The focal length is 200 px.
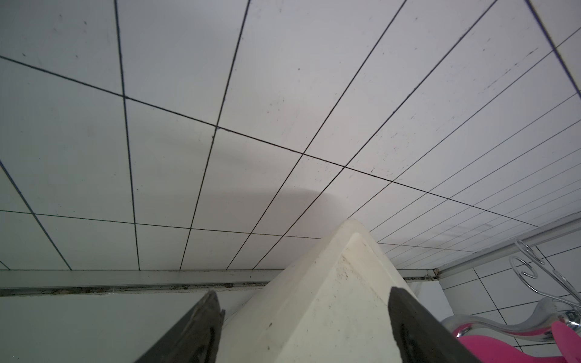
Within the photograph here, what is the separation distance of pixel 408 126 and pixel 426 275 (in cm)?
65.7

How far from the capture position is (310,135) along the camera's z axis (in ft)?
0.600

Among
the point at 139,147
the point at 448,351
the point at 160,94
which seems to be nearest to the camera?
the point at 448,351

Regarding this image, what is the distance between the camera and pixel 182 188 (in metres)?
0.208

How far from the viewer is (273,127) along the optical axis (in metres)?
0.170

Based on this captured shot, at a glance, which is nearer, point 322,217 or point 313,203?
point 313,203

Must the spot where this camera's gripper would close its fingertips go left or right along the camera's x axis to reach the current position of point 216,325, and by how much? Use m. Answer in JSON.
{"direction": "left", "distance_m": 0.036}

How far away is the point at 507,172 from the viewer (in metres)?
0.285

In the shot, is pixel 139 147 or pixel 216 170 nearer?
pixel 139 147

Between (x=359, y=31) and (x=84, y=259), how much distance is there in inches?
15.83

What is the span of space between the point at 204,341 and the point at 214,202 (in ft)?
0.551

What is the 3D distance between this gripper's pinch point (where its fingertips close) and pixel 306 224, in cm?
21.1

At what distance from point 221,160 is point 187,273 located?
0.872ft

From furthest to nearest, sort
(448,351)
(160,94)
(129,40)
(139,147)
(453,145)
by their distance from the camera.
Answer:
(453,145)
(139,147)
(160,94)
(129,40)
(448,351)

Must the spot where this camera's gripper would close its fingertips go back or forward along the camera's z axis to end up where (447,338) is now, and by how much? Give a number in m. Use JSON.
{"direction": "back", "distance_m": 0.030}

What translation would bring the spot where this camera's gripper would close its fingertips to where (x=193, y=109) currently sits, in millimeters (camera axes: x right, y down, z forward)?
(-78, -100, 53)

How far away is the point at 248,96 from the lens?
14.7 cm

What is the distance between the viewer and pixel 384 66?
146 millimetres

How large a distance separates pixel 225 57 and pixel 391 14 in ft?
0.342

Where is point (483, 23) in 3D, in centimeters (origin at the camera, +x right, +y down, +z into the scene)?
(12.1, -9.9, 13.4)

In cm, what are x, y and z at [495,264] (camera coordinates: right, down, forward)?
(56.4, 22.4, 58.8)

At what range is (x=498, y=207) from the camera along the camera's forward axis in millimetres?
377

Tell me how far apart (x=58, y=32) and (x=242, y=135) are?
0.108m

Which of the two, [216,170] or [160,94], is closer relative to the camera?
[160,94]

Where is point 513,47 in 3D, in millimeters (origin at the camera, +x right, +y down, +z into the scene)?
(156, -93, 149)

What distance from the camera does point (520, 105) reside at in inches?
7.60

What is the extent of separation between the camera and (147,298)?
0.304 m
